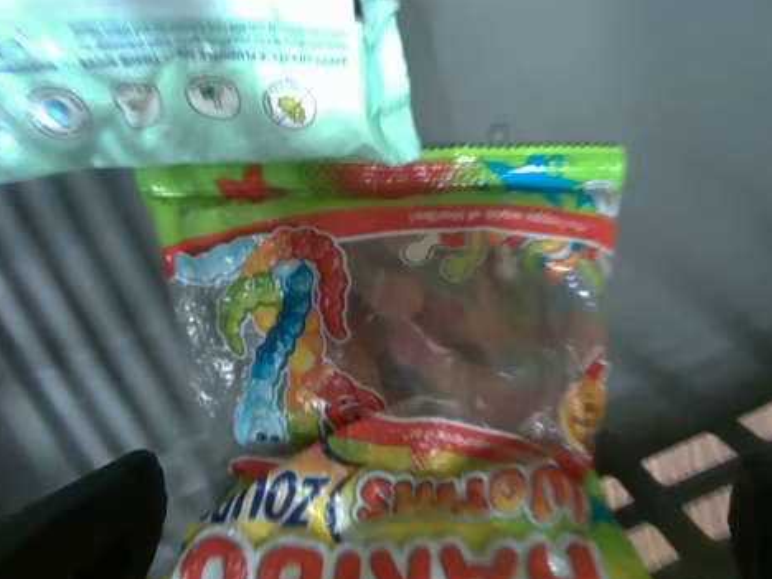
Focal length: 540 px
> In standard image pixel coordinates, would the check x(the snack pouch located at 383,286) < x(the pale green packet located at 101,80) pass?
No.
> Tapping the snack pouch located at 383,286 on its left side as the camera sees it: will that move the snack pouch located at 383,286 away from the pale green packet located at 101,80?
Yes.
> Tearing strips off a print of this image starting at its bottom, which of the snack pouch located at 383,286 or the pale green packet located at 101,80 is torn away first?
The snack pouch.
